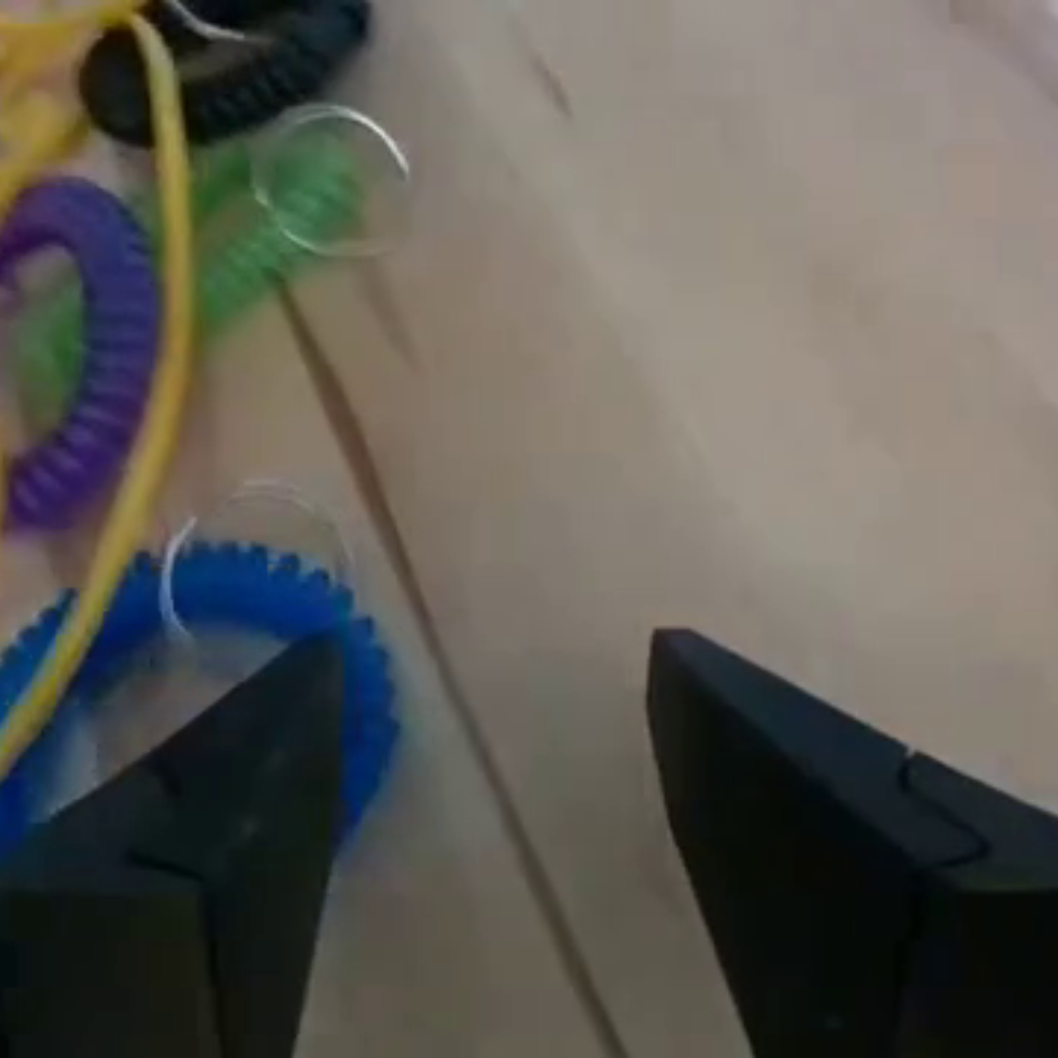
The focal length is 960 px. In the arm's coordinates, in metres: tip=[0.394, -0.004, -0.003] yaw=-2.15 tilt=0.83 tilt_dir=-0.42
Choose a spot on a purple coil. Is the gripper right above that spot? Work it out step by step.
Purple coil: at (69, 218)
Where the gripper would land: (526, 711)
Error right in the image ≈ -0.061 m
Error up in the image ≈ 0.069 m
Image right, in the arm's axes = (cos(yaw), sin(yaw)) = (cos(-2.15), sin(-2.15)) = (-0.547, -0.837)
Image up, in the arm's axes = (-sin(yaw), cos(yaw)) = (0.837, -0.547)
Move = error right × image right + error up × image up = -0.061 × (-0.547, -0.837) + 0.069 × (0.837, -0.547) = (0.091, 0.013) m
Target = tip + move = (0.394, -0.004) + (0.091, 0.013) = (0.485, 0.009) m
Length of the move = √(0.091² + 0.013²) = 0.092 m
Lined up (within 0.02 m)? 0.092 ≥ 0.02, so no
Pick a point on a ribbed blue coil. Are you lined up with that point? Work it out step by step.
Ribbed blue coil: at (251, 589)
Where the gripper would land: (526, 711)
Error right in the image ≈ -0.032 m
Error up in the image ≈ 0.014 m
Image right, in the arm's axes = (cos(yaw), sin(yaw)) = (cos(-2.15), sin(-2.15)) = (-0.547, -0.837)
Image up, in the arm's axes = (-sin(yaw), cos(yaw)) = (0.837, -0.547)
Move = error right × image right + error up × image up = -0.032 × (-0.547, -0.837) + 0.014 × (0.837, -0.547) = (0.029, 0.019) m
Target = tip + move = (0.394, -0.004) + (0.029, 0.019) = (0.423, 0.015) m
Length of the move = √(0.029² + 0.019²) = 0.035 m
Lined up (within 0.02 m)? 0.035 ≥ 0.02, so no
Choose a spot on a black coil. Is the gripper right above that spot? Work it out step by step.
Black coil: at (245, 86)
Where the gripper would land: (526, 711)
Error right in the image ≈ -0.037 m
Error up in the image ≈ 0.094 m
Image right, in the arm's axes = (cos(yaw), sin(yaw)) = (cos(-2.15), sin(-2.15)) = (-0.547, -0.837)
Image up, in the arm's axes = (-sin(yaw), cos(yaw)) = (0.837, -0.547)
Move = error right × image right + error up × image up = -0.037 × (-0.547, -0.837) + 0.094 × (0.837, -0.547) = (0.099, -0.020) m
Target = tip + move = (0.394, -0.004) + (0.099, -0.020) = (0.493, -0.024) m
Length of the move = √(0.099² + (-0.020)²) = 0.101 m
Lined up (within 0.02 m)? 0.101 ≥ 0.02, so no
